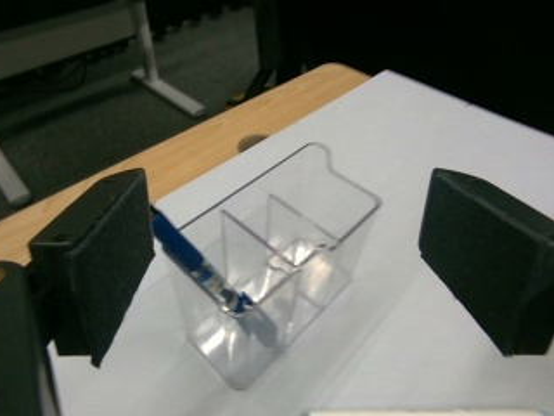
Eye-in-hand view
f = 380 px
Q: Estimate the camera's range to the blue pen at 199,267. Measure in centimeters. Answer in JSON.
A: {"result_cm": 19.8}
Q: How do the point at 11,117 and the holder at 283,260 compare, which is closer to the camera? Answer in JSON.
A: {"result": "holder at 283,260"}
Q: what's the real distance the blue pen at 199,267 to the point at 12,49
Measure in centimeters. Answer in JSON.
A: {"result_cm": 155.4}
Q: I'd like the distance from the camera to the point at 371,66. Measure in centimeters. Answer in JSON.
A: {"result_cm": 111.6}
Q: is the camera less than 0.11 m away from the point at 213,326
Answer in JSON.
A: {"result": false}
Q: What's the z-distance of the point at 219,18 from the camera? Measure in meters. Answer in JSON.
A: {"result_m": 2.431}
